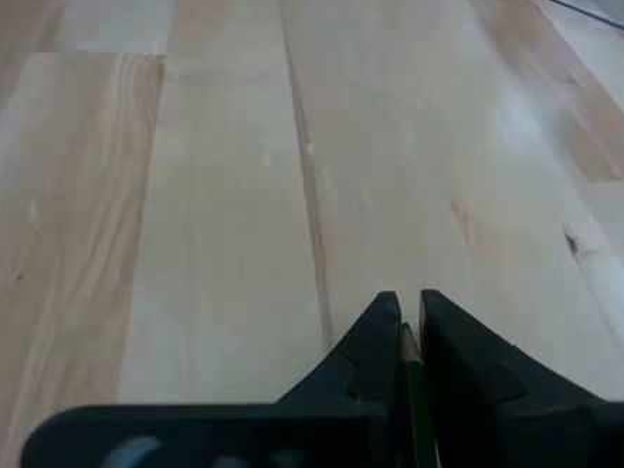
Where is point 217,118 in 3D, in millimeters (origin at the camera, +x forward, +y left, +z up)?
(150, 30, 37)

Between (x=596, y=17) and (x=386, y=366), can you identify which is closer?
(x=386, y=366)

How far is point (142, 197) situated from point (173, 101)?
4.1cm

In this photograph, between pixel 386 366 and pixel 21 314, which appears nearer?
pixel 386 366

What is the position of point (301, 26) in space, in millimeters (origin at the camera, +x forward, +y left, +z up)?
(189, 4, 85)

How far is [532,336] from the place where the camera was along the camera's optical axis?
4.24 inches

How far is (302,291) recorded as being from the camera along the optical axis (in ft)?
0.370

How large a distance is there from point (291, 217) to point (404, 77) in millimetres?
84

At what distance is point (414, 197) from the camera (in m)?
0.135

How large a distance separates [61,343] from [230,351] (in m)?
0.035

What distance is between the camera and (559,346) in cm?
10.6

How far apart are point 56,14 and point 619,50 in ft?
0.789

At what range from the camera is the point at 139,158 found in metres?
0.138

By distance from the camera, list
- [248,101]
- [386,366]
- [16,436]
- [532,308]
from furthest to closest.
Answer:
1. [248,101]
2. [532,308]
3. [16,436]
4. [386,366]

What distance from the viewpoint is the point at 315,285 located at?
0.114 meters

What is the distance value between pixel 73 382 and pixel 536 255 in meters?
0.117

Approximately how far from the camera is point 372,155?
145 millimetres

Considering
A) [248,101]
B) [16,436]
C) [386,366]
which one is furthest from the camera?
[248,101]

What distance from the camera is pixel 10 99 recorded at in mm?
150

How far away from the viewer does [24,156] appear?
0.447 ft

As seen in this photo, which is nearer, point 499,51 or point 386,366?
point 386,366

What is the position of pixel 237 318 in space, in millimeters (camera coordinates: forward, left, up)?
(107, 17, -19)

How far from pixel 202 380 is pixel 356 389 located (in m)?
0.048
